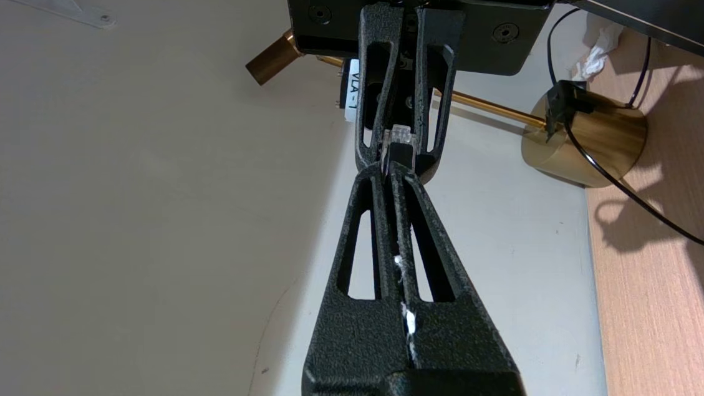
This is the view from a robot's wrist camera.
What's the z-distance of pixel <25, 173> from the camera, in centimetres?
Estimated at 46.4 cm.
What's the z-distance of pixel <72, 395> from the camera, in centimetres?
Estimated at 37.4 cm.
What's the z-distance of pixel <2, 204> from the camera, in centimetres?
Estimated at 44.3 cm.
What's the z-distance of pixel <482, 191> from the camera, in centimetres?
Estimated at 60.0 cm.
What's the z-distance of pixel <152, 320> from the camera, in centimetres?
Estimated at 42.0 cm.
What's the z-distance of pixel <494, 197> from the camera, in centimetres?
Estimated at 59.8 cm.
